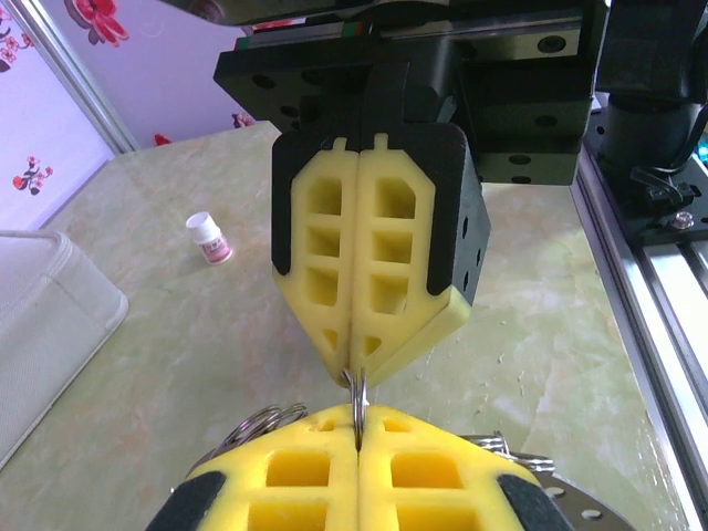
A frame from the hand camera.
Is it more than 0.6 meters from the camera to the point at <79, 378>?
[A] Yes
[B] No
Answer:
B
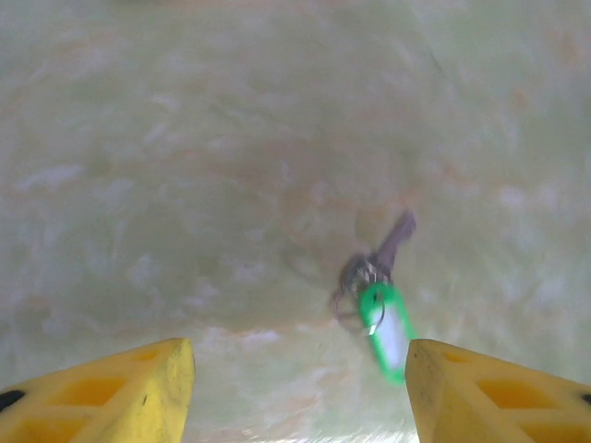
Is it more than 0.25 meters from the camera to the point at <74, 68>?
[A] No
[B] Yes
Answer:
A
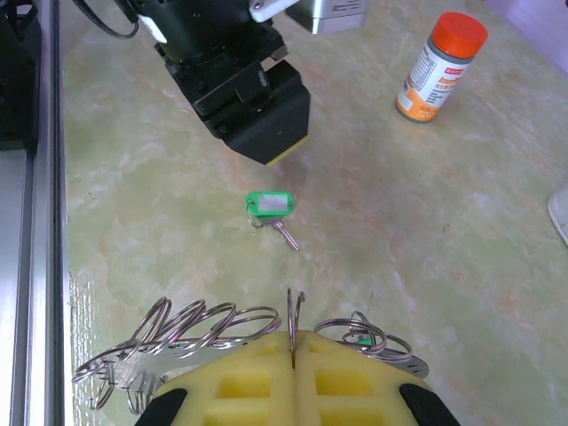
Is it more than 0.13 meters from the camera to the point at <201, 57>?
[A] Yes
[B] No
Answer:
A
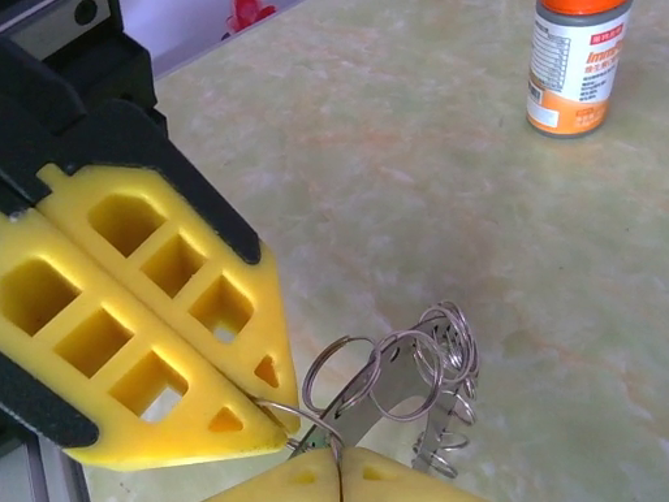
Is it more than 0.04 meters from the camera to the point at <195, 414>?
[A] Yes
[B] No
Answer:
A
